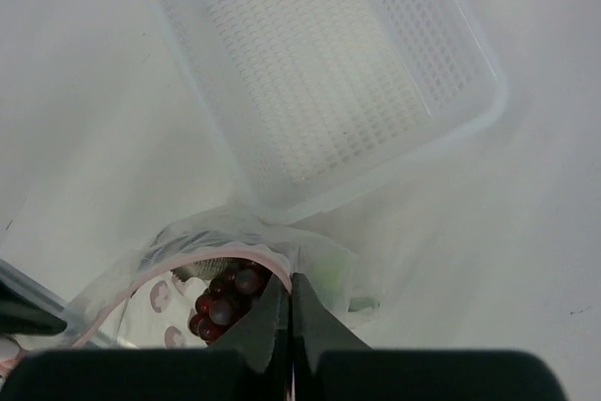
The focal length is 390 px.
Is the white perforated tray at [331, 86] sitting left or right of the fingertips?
right
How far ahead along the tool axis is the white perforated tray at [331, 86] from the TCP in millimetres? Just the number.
343
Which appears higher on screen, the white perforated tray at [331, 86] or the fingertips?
the white perforated tray at [331, 86]
